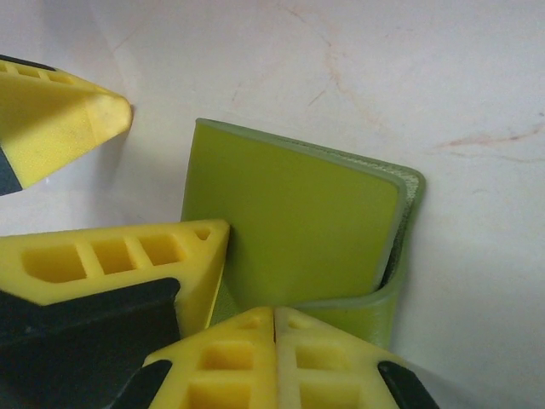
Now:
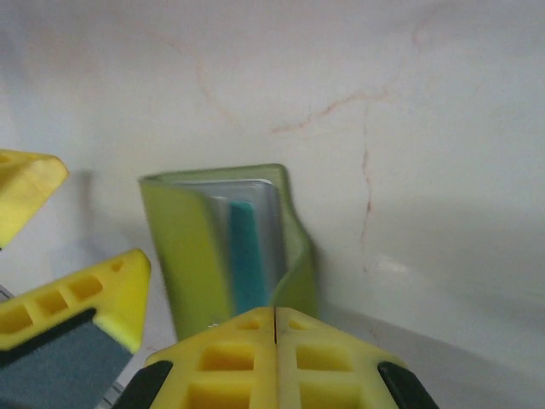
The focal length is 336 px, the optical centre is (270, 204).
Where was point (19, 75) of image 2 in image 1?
[66, 50]
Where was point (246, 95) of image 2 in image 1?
[412, 85]
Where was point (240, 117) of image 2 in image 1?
[392, 117]
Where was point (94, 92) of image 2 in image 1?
[157, 72]
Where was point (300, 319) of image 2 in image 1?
on the gripper
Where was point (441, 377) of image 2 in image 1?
out of view
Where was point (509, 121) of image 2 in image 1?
out of view
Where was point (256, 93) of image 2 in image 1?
[433, 84]
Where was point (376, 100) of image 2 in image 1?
out of view
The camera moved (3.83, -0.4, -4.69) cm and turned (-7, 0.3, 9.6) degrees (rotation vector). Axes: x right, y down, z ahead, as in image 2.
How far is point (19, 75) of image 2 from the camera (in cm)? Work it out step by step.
Same point in image 1: (66, 50)
Lens distortion: small
Corrected for the turn = (66, 50) rotated by (7, -0.3, -9.6) degrees = (23, 37)
Parallax in y = 37 - 75 = -38 px
Pixels from centre = 37 - 204 = -167 px
Depth = (focal length · move down - pixels from centre · move ahead) / parallax = (336 · (-0.4) - (-167) · (-4.69)) / (-38) = (-134.4 - 783.23) / (-38) = -917.63 / (-38) = 24.1 cm
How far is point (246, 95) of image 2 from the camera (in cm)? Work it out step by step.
Same point in image 1: (412, 85)
Lens distortion: small
Corrected for the turn = (412, 85) rotated by (7, -0.3, -9.6) degrees = (391, 13)
Parallax in x = 391 - 246 = 145 px
Pixels from centre = 391 - 270 = 121 px
Depth = (focal length · move right - pixels from centre · move ahead) / parallax = (336 · 3.83 - 121 · (-4.69)) / 145 = (1286.88 - (-567.49)) / 145 = 1854.37 / 145 = 12.8 cm
